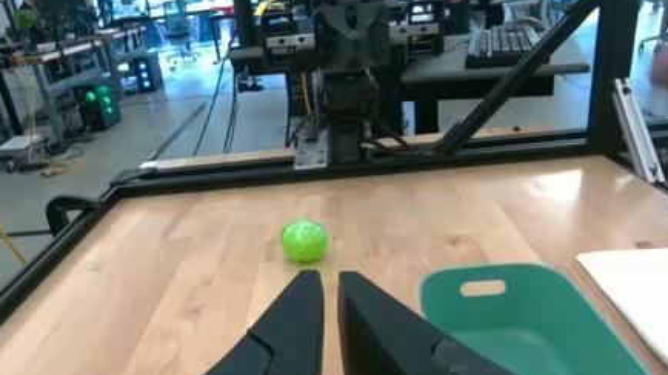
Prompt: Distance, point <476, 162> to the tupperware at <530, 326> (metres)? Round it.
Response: Around 0.39 metres, point to point.

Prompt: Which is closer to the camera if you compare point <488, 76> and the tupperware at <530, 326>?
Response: The tupperware at <530, 326>.

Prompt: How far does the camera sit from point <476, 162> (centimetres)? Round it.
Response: Approximately 75 centimetres.

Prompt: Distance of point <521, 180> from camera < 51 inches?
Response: yes

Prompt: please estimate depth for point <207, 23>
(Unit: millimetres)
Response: 4789 millimetres, roughly.

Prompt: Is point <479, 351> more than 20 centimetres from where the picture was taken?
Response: yes

